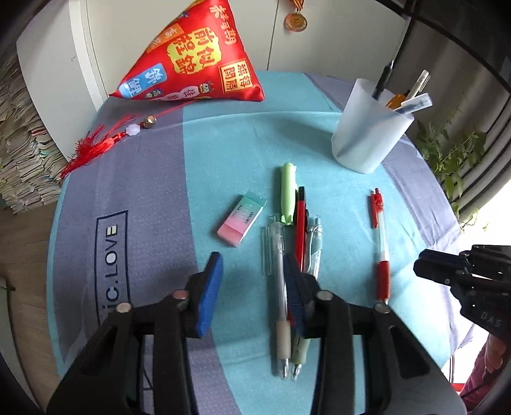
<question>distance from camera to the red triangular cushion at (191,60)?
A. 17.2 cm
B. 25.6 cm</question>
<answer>A.</answer>
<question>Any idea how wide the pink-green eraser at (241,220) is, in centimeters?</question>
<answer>2.0 cm</answer>
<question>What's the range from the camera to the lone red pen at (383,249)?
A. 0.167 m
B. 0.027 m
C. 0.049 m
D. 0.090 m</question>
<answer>A.</answer>
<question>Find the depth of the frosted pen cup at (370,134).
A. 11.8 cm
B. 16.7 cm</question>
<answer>B.</answer>
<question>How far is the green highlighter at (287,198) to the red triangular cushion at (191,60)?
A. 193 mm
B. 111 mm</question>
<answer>A.</answer>
